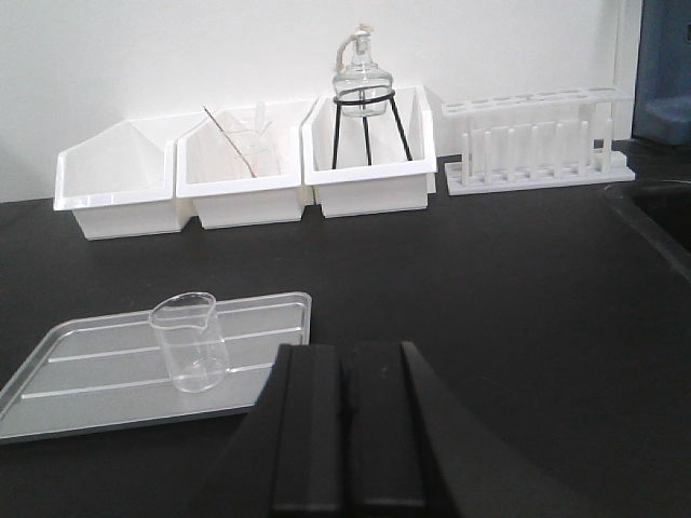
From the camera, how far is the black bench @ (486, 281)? about 48.6 centimetres
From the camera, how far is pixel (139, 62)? about 81.2 centimetres
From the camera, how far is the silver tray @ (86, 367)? about 43.2 centimetres
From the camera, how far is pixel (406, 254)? about 55.6 centimetres
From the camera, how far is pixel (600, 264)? about 48.9 centimetres
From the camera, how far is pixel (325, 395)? about 9.4 centimetres
